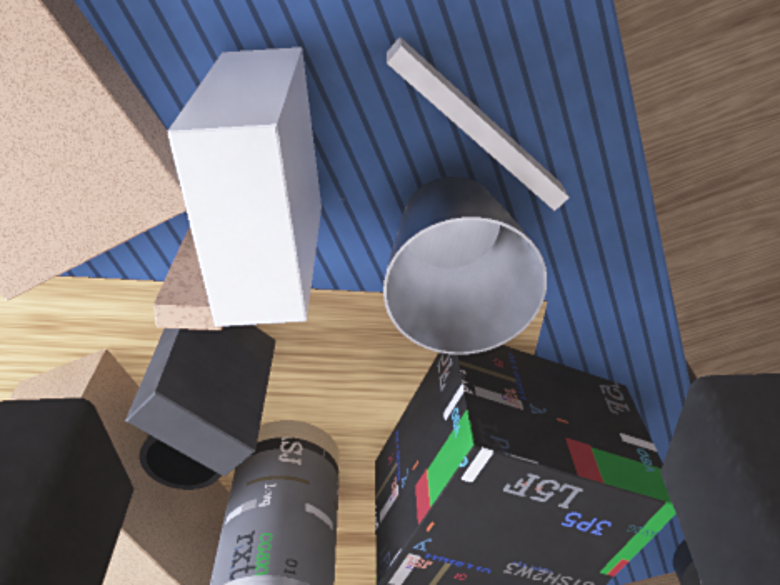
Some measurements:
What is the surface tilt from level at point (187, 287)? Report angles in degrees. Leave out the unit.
90
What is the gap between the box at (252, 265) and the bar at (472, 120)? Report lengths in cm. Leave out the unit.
3.8
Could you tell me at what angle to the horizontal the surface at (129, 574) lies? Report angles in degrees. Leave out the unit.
0
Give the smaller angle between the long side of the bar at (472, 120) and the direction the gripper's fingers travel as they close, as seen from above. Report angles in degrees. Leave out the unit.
44
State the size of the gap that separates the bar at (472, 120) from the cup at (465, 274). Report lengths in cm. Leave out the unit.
1.4
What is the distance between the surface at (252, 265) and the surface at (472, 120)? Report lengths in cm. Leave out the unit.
12.6
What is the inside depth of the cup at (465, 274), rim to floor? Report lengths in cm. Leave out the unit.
6.0
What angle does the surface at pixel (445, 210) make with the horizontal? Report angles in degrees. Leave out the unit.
82
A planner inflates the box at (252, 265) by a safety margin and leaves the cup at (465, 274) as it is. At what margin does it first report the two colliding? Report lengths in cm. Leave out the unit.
3.1
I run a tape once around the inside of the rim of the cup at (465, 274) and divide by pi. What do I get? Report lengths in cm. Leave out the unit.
7.0
